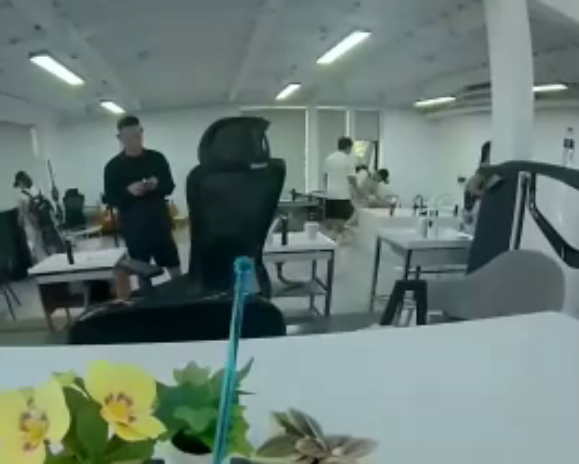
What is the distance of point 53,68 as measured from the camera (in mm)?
2715

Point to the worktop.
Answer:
(519, 404)

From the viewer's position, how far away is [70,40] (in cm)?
261.7

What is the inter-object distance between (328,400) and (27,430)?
1.020 feet

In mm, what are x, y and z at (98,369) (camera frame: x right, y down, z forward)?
(-108, 78, 155)

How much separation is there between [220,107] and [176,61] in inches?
41.19

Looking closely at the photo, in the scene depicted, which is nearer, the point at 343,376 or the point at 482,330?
the point at 343,376

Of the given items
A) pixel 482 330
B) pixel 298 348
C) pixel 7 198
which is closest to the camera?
pixel 298 348

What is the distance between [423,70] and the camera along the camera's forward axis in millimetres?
4863

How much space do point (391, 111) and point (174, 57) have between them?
137.05 inches

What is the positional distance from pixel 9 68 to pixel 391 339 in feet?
15.611

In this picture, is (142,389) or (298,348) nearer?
(142,389)

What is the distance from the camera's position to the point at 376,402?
1.137 feet

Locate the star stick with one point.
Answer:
(226, 380)

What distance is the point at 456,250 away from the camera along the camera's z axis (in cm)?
228.1

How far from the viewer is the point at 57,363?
0.359 metres

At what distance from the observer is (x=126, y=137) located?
220.4 centimetres

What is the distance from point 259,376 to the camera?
14.97 inches

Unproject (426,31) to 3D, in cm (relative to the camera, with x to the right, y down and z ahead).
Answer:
(156.7, -220.8, 352.7)
